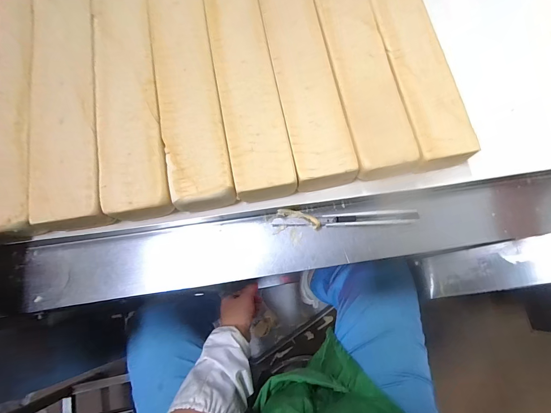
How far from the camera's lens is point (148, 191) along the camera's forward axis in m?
0.379

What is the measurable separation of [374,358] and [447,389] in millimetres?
867

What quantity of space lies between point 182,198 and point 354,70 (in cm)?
28.1

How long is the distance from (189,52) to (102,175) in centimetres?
20.1

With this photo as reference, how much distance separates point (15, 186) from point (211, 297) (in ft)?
1.842

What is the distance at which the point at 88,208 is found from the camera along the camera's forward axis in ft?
1.236

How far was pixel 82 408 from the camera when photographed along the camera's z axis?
99.2 centimetres

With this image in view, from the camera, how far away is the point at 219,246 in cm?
49.6

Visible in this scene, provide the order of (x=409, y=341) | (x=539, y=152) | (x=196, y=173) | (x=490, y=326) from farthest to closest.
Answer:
(x=490, y=326)
(x=409, y=341)
(x=539, y=152)
(x=196, y=173)

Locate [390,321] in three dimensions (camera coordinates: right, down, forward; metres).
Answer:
(0.211, 0.211, 0.539)

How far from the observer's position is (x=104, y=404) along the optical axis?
109.0 centimetres

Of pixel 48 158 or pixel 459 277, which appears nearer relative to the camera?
pixel 48 158

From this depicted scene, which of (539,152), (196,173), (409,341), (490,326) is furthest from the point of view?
(490,326)

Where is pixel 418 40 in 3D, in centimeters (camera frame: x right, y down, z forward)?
(19.9, -22.9, 42.4)

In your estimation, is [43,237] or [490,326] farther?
[490,326]

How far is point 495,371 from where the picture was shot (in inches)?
41.50

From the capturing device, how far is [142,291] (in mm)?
422

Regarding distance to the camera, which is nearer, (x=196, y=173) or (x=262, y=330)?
(x=196, y=173)

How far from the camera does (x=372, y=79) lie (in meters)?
0.413

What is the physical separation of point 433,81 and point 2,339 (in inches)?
26.38

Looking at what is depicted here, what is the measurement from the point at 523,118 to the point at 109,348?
2.868ft

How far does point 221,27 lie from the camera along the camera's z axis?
17.56 inches

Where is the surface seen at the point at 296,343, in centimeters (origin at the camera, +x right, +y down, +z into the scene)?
(8.3, 53.0, 115.7)
